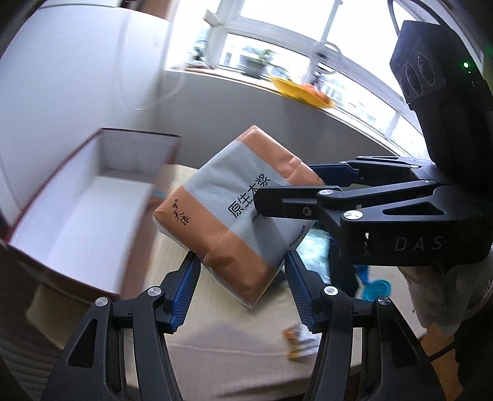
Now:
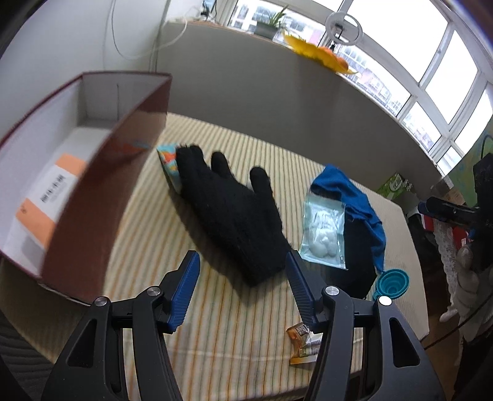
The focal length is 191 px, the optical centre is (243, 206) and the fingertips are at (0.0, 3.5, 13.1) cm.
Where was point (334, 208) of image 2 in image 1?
[320, 236]
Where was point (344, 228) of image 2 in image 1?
[329, 252]
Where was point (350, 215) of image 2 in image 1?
[334, 240]
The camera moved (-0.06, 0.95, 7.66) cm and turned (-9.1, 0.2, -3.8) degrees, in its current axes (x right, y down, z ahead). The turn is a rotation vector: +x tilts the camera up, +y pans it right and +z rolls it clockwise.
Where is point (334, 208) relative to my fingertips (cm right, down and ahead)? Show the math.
Same point in image 1: (320, 236)
Lens distortion: too large to triangulate
Depth ~ 28.3 cm
Right of the camera ~ 14.8 cm
Down from the camera ~ 0.3 cm
Offset = (right, down, depth) - fingertips = (14.8, 0.3, 28.3) - (0.0, 3.5, 13.1) = (14.8, -3.2, 15.2) cm
If I closed now, would that point be between the fingertips? no
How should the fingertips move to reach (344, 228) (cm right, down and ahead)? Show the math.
Same point in image 1: (329, 252)
Lens distortion: too large to triangulate
Depth ~ 26.2 cm
Right of the camera ~ 15.6 cm
Down from the camera ~ 3.5 cm
Offset = (right, down, depth) - fingertips = (15.6, 3.5, 26.2) - (0.0, 3.5, 13.1) = (15.6, 0.0, 13.1) cm
If I closed now, would that point be between the fingertips? no
